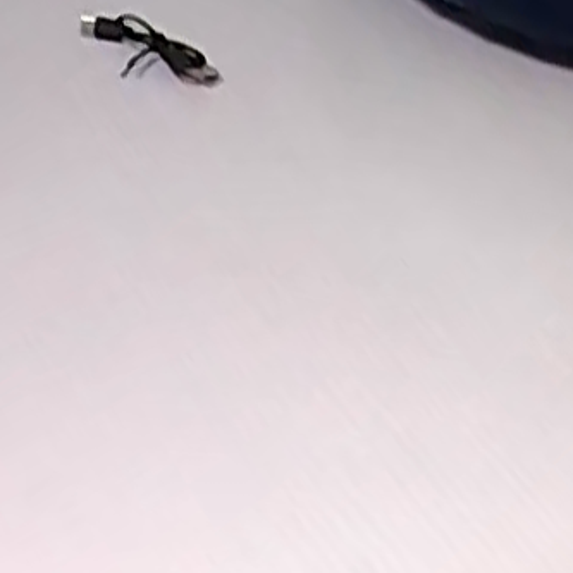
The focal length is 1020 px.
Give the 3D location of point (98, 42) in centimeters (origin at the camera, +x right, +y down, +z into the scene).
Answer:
(-8.8, -11.4, 48.6)

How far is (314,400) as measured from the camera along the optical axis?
948 millimetres

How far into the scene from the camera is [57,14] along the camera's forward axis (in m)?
0.609

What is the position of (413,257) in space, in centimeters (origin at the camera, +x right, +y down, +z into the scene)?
(9.7, -2.2, 79.0)

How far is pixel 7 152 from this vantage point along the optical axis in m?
0.692

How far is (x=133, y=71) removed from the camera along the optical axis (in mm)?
472

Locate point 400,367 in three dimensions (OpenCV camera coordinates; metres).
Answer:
(0.103, 0.074, 0.929)

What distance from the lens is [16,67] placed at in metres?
0.630

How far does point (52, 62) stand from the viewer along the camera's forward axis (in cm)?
64.7

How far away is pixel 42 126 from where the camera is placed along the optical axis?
68.9 cm

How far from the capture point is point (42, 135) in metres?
0.698

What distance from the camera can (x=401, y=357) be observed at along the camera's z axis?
3.000ft
